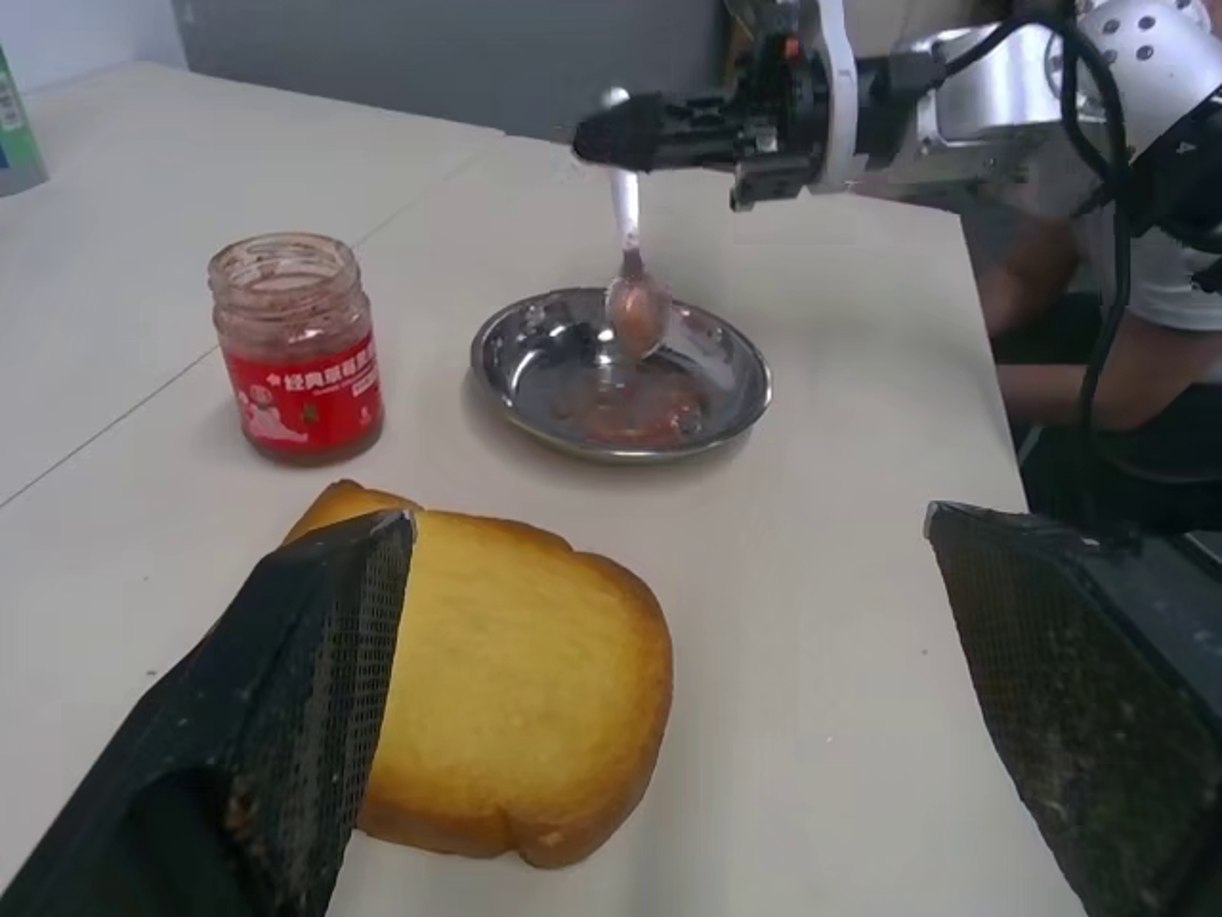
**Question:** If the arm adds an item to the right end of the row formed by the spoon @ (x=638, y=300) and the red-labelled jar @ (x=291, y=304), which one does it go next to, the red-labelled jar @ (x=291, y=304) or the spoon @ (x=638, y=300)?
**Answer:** The spoon

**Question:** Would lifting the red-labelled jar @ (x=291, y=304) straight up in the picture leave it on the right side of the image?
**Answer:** No

